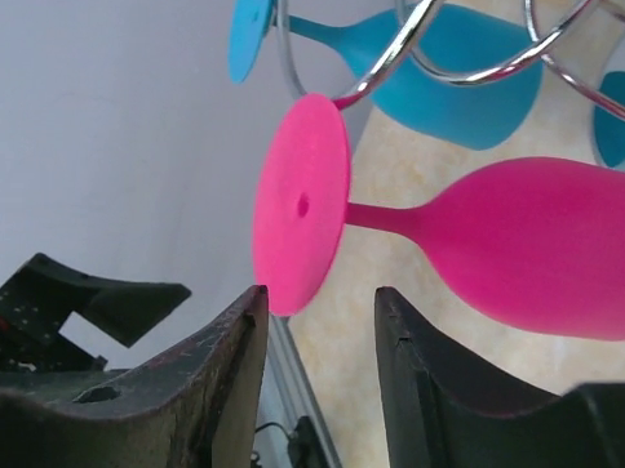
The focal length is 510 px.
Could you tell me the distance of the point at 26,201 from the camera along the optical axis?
2.041 ft

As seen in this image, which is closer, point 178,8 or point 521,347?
point 521,347

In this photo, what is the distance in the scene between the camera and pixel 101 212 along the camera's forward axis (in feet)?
2.164

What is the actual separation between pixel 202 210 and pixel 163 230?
59 millimetres

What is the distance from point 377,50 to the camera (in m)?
0.274

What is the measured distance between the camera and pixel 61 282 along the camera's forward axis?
386 millimetres

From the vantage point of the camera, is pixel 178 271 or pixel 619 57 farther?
pixel 178 271

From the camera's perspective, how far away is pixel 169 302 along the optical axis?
15.47 inches

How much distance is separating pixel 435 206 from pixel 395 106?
113 mm

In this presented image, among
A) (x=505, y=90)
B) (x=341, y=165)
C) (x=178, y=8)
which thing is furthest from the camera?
(x=178, y=8)

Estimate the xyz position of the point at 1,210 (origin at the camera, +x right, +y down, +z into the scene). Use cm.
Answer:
(-37.2, -2.8, 61.9)

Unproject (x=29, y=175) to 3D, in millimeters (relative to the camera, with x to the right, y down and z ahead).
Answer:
(-334, -69, 606)

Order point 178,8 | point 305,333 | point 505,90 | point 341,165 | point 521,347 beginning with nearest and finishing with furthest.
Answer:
point 341,165 → point 505,90 → point 521,347 → point 178,8 → point 305,333

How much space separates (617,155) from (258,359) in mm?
276

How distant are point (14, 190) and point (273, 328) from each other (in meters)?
0.411

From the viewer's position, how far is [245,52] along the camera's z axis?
10.21 inches

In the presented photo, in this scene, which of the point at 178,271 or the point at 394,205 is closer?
the point at 394,205

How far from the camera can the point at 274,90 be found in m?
0.632

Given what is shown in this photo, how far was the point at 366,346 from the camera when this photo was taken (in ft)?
1.864

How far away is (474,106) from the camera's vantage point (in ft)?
0.920

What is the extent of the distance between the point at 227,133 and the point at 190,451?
0.612 meters

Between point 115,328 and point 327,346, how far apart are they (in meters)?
0.306

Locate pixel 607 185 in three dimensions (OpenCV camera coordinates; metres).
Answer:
(0.118, -0.020, 0.195)
